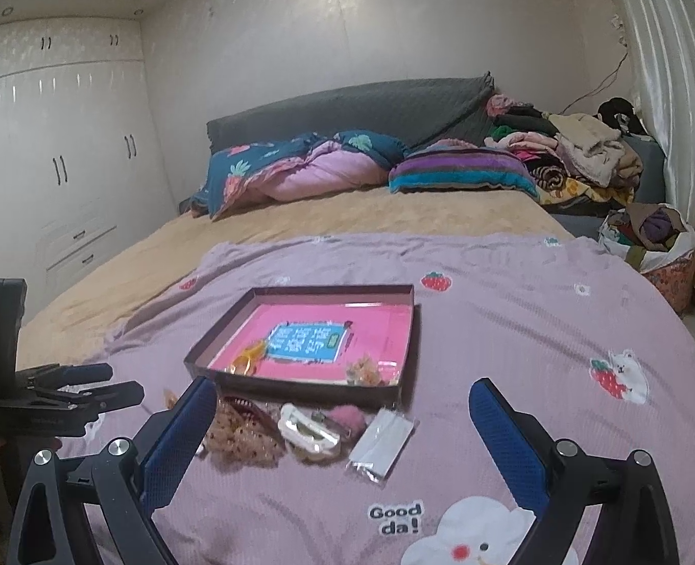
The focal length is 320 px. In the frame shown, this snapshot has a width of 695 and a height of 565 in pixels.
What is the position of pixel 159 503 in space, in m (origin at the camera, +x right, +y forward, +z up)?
(-0.051, 0.058, -0.060)

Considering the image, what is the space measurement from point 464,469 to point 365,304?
0.332 metres

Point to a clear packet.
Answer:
(382, 444)

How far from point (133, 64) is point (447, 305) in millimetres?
3393

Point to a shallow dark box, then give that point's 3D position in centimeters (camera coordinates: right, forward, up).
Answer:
(294, 386), at (-6.0, 34.4, -12.0)

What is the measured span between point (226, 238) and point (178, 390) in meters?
0.797

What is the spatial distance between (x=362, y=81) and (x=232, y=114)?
1.105 metres

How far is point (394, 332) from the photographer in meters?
0.456

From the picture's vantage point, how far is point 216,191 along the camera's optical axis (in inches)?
56.58

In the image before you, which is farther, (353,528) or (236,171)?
(236,171)

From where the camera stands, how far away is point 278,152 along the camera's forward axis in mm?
1396

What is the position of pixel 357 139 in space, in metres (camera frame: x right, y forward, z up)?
(0.049, 1.359, 0.670)

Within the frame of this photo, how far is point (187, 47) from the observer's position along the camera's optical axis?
1.970 metres

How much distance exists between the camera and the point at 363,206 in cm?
114.2

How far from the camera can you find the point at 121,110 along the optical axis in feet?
6.361

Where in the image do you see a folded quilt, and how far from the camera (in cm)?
(305, 173), 139.5 cm

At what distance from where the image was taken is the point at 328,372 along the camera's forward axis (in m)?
0.396

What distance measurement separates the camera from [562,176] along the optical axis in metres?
1.297

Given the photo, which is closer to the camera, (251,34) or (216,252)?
(216,252)

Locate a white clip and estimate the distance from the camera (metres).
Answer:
(308, 430), 0.290 metres

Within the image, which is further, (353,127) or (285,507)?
(353,127)
